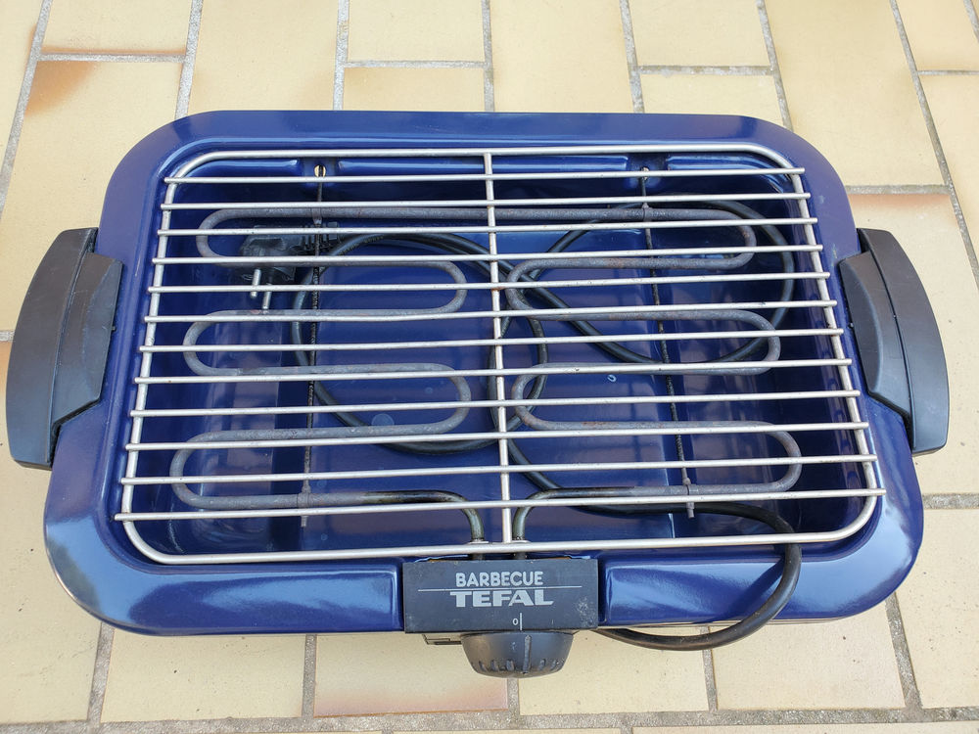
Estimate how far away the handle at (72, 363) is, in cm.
43.4
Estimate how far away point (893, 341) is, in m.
0.45
